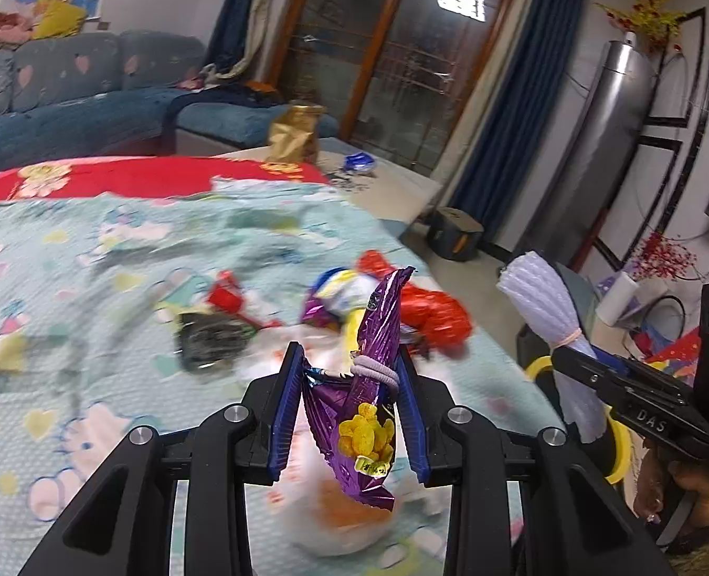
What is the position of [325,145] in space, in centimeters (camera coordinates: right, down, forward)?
(-14.9, -72.7, 153.1)

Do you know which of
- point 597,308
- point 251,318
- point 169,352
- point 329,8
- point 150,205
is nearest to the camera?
point 169,352

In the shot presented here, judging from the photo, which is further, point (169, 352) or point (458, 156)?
point (458, 156)

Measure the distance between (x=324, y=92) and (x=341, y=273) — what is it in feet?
8.456

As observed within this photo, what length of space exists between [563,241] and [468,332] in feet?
5.752

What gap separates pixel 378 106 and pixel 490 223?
1253mm

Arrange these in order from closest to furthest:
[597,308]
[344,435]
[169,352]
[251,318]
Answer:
[344,435] < [169,352] < [251,318] < [597,308]

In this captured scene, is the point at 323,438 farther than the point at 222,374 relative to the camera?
No

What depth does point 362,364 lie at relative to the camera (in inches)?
4.08

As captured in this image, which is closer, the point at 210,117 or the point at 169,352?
the point at 169,352

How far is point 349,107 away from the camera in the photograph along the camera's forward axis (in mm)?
2212

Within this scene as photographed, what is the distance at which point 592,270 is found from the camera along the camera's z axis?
152.1 cm

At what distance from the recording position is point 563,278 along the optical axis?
1.121 m

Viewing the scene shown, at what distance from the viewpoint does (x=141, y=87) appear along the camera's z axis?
1762mm

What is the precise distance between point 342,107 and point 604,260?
219.0 centimetres

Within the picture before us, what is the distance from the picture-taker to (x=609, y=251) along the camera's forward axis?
1.406 metres

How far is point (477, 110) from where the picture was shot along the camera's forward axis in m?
1.694

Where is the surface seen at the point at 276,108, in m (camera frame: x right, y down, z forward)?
(-0.495, -1.144, 1.795)

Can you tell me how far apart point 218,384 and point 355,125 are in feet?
8.334

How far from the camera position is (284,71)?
228.4 cm

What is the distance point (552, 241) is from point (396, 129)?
144.0 centimetres

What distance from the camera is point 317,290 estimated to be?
10.50 inches

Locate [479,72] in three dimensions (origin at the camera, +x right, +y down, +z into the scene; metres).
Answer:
(0.861, -1.452, 1.707)
